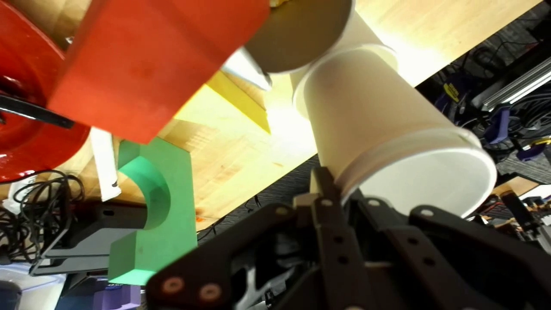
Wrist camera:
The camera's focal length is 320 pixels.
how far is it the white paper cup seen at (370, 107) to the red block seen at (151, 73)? approx. 0.099 metres
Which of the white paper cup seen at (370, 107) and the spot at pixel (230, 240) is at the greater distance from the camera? the white paper cup seen at (370, 107)
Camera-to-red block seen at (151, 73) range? approx. 0.102 metres
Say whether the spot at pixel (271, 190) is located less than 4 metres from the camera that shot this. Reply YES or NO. YES
